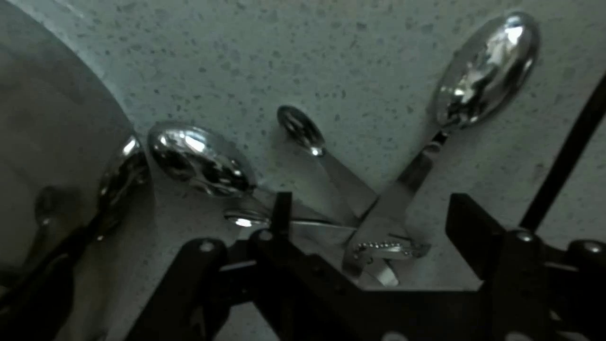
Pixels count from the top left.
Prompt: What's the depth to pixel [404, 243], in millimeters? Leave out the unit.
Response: 178

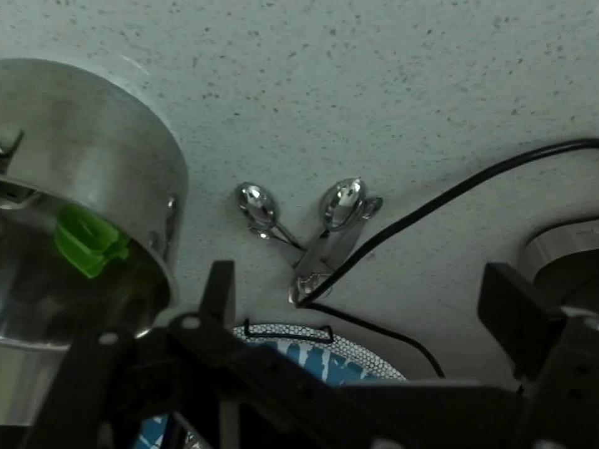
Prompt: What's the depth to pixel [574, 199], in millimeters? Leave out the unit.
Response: 366

